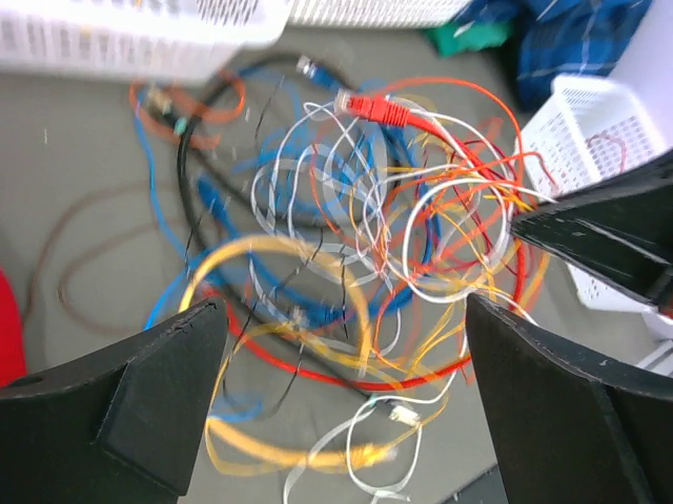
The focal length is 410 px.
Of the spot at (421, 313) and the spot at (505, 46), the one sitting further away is the spot at (505, 46).
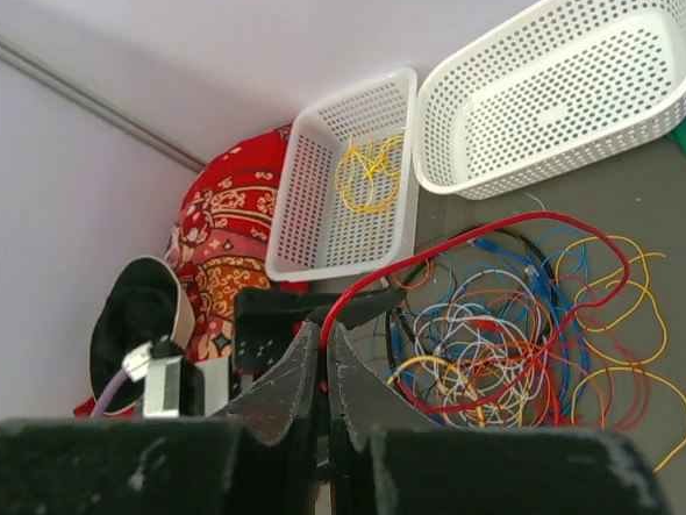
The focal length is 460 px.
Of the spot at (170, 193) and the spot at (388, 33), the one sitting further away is the spot at (170, 193).
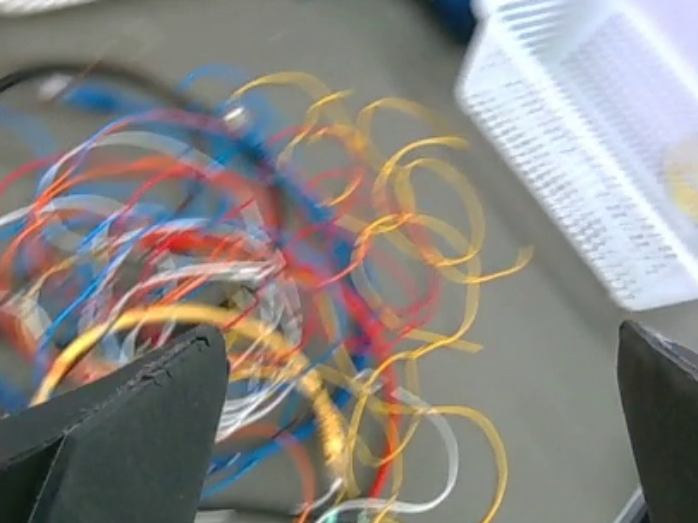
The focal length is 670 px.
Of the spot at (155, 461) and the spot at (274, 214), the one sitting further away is the spot at (274, 214).
